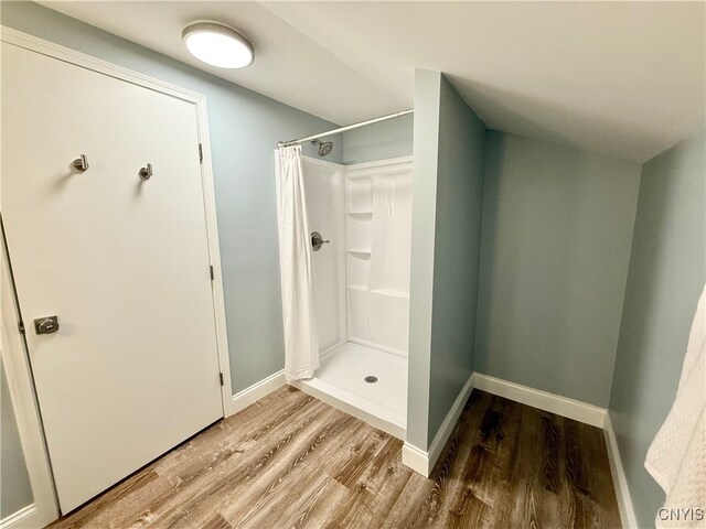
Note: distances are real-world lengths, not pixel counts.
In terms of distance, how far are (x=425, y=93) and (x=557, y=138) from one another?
102 cm

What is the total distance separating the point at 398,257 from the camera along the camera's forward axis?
8.87 feet

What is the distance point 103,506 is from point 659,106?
117 inches

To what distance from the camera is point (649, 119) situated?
109 centimetres

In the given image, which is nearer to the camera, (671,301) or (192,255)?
(671,301)

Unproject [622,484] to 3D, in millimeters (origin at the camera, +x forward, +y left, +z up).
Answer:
(1403, -1341, -1094)

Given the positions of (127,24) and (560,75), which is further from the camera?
(127,24)

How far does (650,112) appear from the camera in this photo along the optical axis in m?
1.04

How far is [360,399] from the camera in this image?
2.14 metres

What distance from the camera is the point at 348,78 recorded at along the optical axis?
5.84ft

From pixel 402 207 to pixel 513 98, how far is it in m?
1.34

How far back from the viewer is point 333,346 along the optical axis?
299 centimetres

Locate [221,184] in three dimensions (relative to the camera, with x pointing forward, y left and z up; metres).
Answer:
(1.88, 0.88, 0.53)

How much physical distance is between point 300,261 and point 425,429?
4.69 feet

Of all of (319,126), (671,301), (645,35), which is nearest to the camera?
(645,35)

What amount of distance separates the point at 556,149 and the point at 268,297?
7.62 feet

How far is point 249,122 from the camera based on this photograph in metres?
2.00

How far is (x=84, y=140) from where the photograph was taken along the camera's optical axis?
1.32 meters

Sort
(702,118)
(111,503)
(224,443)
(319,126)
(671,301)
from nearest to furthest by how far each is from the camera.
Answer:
(702,118) → (671,301) → (111,503) → (224,443) → (319,126)

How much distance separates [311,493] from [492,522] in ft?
2.94

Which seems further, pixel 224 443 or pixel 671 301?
pixel 224 443

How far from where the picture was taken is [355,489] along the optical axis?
1514mm

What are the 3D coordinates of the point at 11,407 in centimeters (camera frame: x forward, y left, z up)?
(122, 148, -62)
